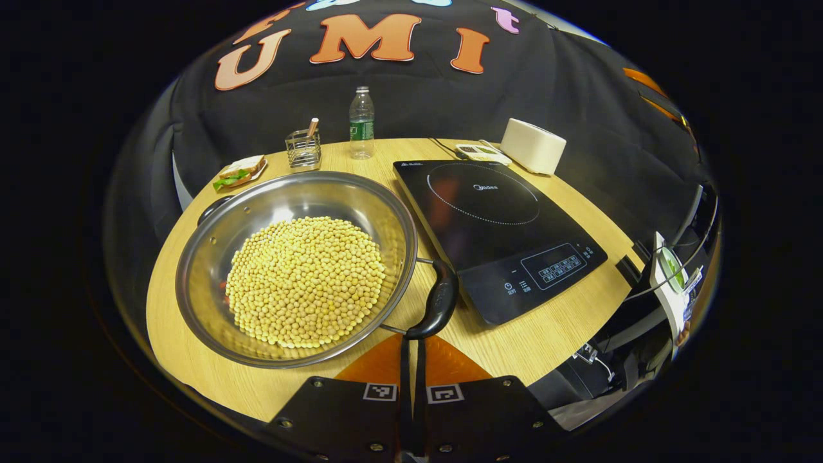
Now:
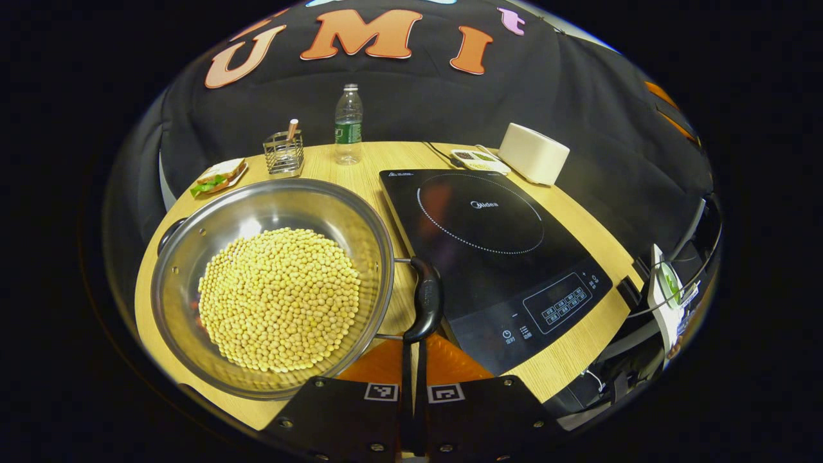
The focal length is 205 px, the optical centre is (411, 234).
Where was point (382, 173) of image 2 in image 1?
[395, 164]
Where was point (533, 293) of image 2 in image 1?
[530, 255]
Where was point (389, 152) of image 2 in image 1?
[398, 147]
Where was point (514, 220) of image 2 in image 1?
[511, 200]
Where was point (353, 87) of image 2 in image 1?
[365, 89]
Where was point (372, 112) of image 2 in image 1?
[382, 111]
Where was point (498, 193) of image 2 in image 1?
[499, 179]
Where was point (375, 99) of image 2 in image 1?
[384, 99]
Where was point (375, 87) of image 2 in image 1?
[383, 88]
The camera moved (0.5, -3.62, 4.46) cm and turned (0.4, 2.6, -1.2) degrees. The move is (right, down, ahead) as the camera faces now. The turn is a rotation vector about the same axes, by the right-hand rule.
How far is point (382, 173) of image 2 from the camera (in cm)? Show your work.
Match in image 1: (395, 164)
Lens distortion: too large to triangulate
Depth ≈ 32.3 cm
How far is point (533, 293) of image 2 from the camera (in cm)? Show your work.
Match in image 1: (530, 255)
Lens distortion: too large to triangulate
Depth ≈ 18.1 cm
